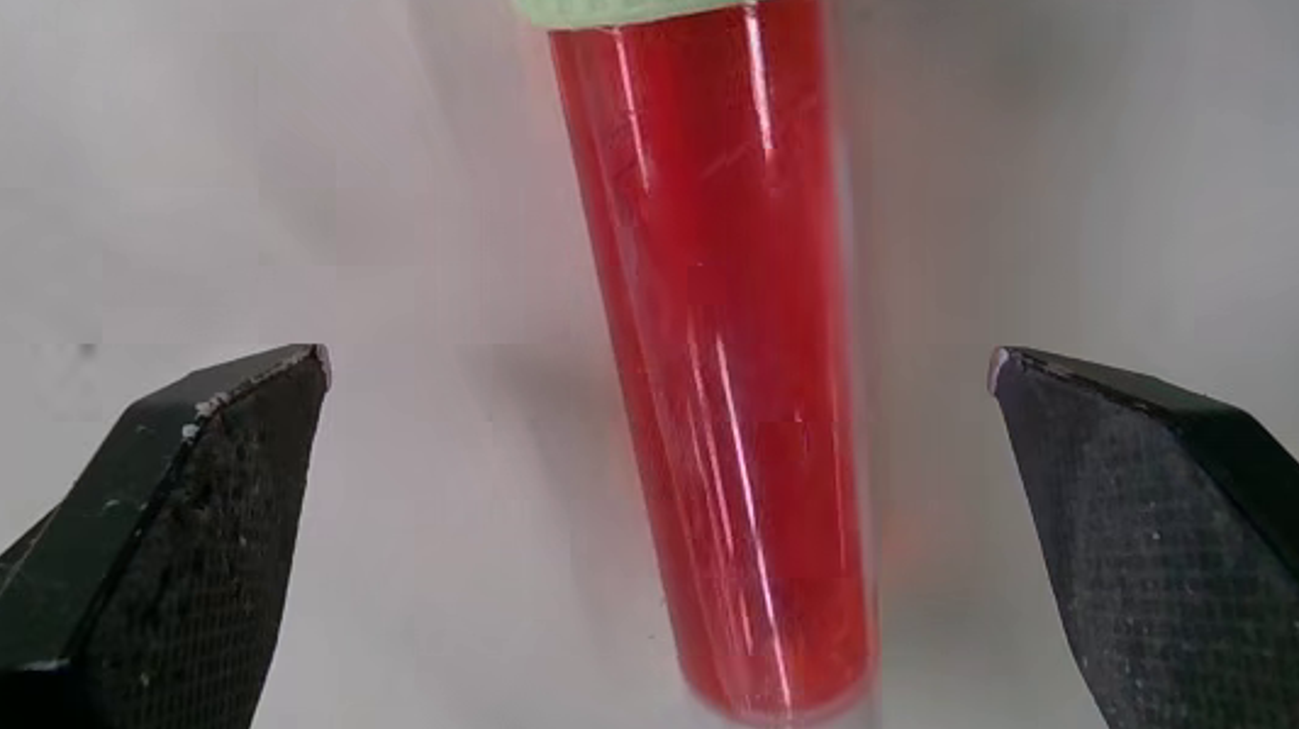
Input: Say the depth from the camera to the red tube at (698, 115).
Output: 4 inches
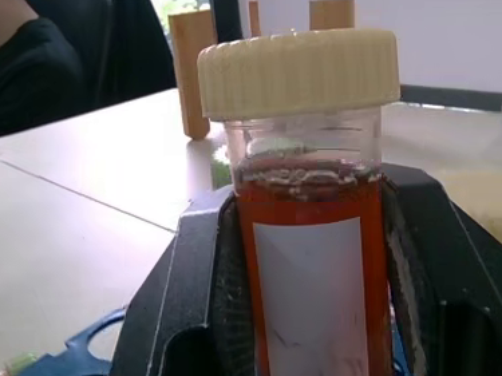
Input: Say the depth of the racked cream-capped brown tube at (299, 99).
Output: 3 inches
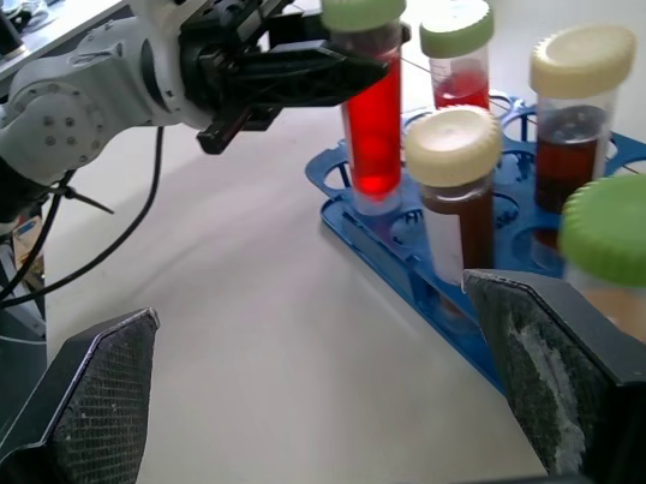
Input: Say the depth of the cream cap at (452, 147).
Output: 7 inches
